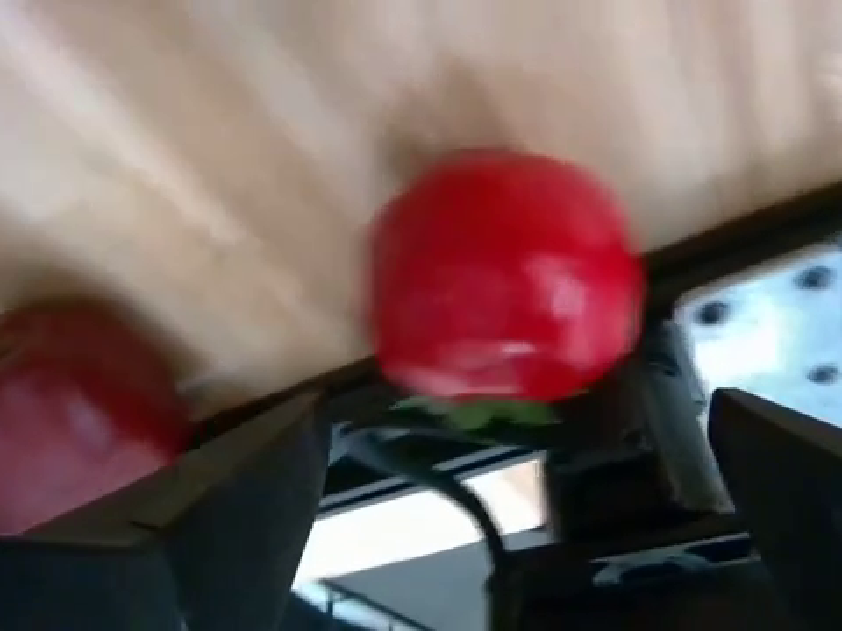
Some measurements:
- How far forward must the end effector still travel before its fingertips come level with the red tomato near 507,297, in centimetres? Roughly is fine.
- It's 2 cm.
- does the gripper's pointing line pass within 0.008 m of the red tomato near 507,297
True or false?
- false
